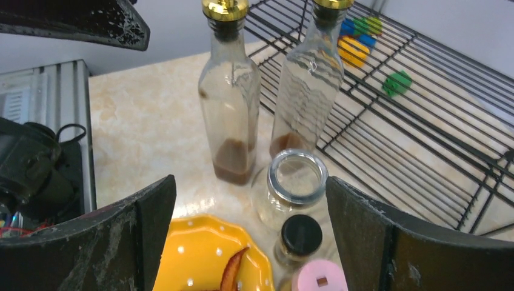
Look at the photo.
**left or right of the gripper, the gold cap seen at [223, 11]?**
Left.

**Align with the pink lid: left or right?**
Right.

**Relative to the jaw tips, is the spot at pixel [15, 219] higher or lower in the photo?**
Lower.

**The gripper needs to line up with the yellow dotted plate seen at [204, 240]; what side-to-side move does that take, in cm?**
Left by 6.4 centimetres.

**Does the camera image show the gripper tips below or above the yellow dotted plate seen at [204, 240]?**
Above.

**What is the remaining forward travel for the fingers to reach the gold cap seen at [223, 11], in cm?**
11.4 centimetres.

